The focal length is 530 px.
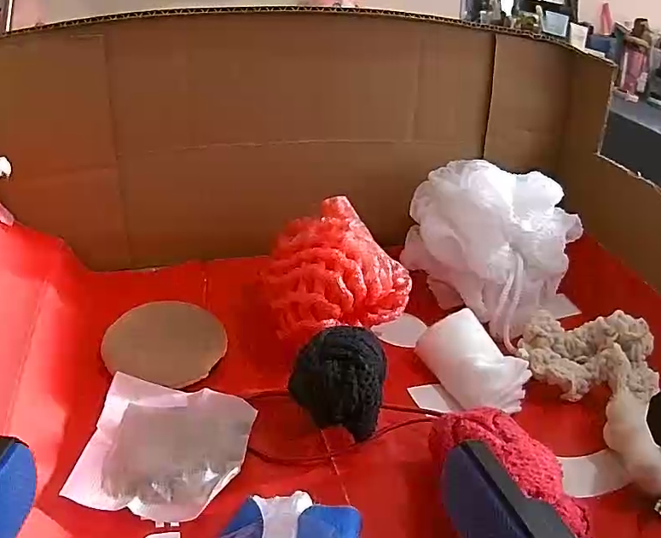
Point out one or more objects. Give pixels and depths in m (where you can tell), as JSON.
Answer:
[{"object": "orange net", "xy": [331, 274]}, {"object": "cardboard box", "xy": [241, 129], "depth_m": 0.260}, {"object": "round cardboard disc", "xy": [165, 342], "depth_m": 0.214}, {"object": "clear plastic bag", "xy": [169, 449]}, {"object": "black knit ball", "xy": [339, 377], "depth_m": 0.170}]

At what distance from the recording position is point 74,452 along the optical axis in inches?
6.34

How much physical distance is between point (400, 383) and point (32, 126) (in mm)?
210

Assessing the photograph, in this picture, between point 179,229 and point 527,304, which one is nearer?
point 527,304

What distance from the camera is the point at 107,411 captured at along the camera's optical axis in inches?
6.83

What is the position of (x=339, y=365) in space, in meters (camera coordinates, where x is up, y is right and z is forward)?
(-0.031, 0.003, 0.172)

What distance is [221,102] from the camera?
0.249 meters

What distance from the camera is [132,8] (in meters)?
1.005

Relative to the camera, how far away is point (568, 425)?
0.203m

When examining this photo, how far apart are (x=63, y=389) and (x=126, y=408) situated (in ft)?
0.103

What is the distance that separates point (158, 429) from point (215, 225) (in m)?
0.138

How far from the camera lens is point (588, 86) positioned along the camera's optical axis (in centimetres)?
29.4

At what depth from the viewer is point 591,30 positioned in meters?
1.201

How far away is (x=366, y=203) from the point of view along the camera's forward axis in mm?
304

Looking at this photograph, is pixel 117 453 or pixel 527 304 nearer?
pixel 117 453

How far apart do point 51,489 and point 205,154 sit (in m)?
0.178

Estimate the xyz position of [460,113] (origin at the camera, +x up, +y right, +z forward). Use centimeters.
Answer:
(9.0, 7.8, 29.3)

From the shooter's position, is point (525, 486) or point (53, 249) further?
point (53, 249)
